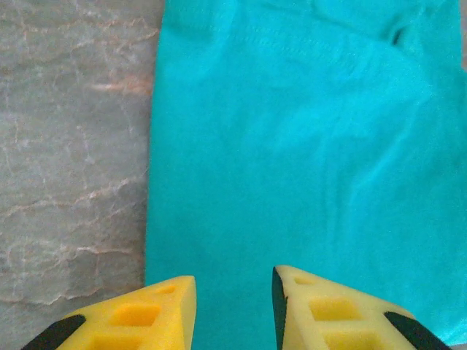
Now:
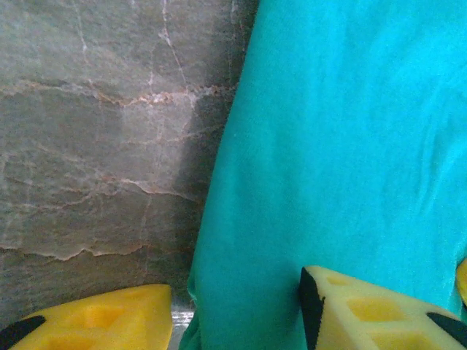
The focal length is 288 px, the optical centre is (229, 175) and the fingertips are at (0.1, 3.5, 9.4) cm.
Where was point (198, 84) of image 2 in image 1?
[116, 179]
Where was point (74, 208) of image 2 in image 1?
[51, 271]
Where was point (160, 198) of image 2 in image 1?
[105, 255]
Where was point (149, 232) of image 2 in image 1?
[102, 279]
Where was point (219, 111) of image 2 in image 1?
[135, 191]
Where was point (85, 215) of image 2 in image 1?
[58, 274]
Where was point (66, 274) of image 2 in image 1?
[51, 313]
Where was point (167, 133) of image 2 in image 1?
[102, 214]
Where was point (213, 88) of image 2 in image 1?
[127, 179]
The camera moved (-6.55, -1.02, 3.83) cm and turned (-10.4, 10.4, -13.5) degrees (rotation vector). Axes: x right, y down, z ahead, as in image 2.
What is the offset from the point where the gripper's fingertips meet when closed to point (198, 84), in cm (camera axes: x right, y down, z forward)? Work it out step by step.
In image 1: (116, 179)
Lens distortion: small
Corrected for the turn = (116, 179) rotated by (10.4, -10.4, 13.5) degrees = (56, 88)
Disparity in x = 56 - 198 = -142 px
Pixels from centre = 56 - 229 = -173 px
Depth = (focal length * move right - pixels from centre * move ahead) / disparity = (288 * (-6.55) - (-173) * 3.83) / (-142) = (-1886.4 - (-662.59)) / (-142) = -1223.81 / (-142) = 8.6 cm
Right of the camera = (x - centre x) * depth / focal length = (198 - 229) * 8.6 / 288 = -0.9 cm
Down from the camera = (y - centre y) * depth / focal length = (84 - 175) * 8.6 / 288 = -2.7 cm
Offset = (right, down, depth) - fingertips = (-0.9, -2.7, 8.6) - (0.1, 3.5, 9.4) = (-1.0, -6.2, -0.8) cm
Between the fingers? no
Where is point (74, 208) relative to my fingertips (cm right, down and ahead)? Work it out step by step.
In image 1: (51, 271)
Lens distortion: small
Corrected for the turn = (51, 271) rotated by (10.4, -10.4, 13.5) degrees = (-38, 171)
Disparity in x = -38 - 74 = -112 px
Pixels from centre = -38 - 229 = -267 px
Depth = (focal length * move right - pixels from centre * move ahead) / disparity = (288 * (-6.55) - (-267) * 3.83) / (-112) = (-1886.4 - (-1022.61)) / (-112) = -863.79 / (-112) = 7.7 cm
Right of the camera = (x - centre x) * depth / focal length = (74 - 229) * 7.7 / 288 = -4.1 cm
Down from the camera = (y - centre y) * depth / focal length = (208 - 175) * 7.7 / 288 = 0.9 cm
Offset = (right, down, depth) - fingertips = (-4.1, 0.9, 7.7) - (0.1, 3.5, 9.4) = (-4.2, -2.6, -1.7) cm
Between the fingers? no
